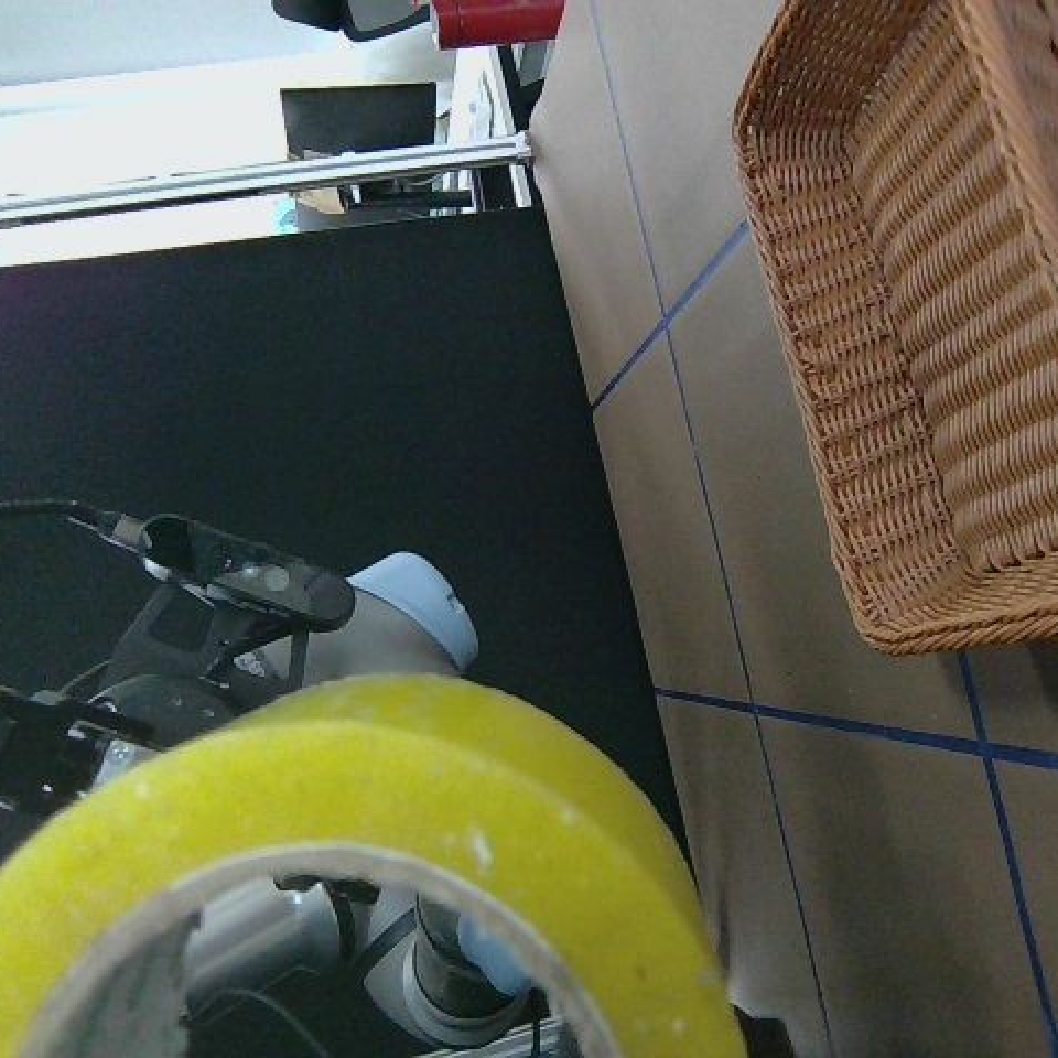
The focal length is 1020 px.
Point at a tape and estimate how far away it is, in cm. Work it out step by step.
Location: (430, 783)
Opposite edges: (3, 867), (684, 867)
Apparent size = 684 − 3 = 681 px
Physical size ≈ 7.5 cm
Depth = focal length × physical size ÷ apparent size = 1020 × 7.5 ÷ 681 = 11.2 cm
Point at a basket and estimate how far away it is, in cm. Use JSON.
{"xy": [1012, 450], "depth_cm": 51.2}
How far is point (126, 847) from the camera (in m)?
0.11
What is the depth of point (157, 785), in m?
0.11
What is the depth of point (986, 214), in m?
0.50
